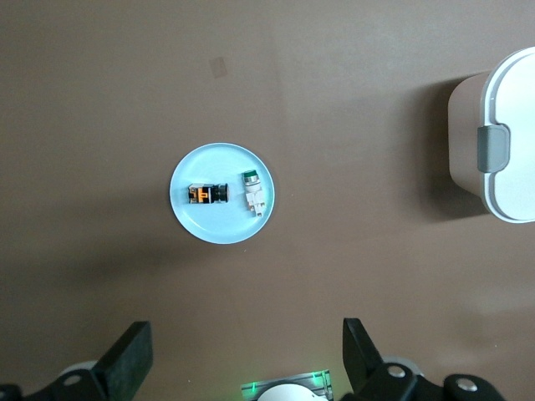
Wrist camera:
Q1. I'd like the distance from the camera to the orange switch at [207, 193].
A1. Approximately 56.0 cm.

Q2. Quick one: lateral offset from the jaws to the orange switch at [207, 193]?
A2. From here, 9.8 cm left.

Q3. my fingertips and the small white-and-green component at [255, 190], less than 20 cm apart? (yes/no)
A3. no

Q4. Is moving up or moving down in the wrist cam view what aims the gripper at the orange switch at [207, 193]?
A4. Move the hand up.

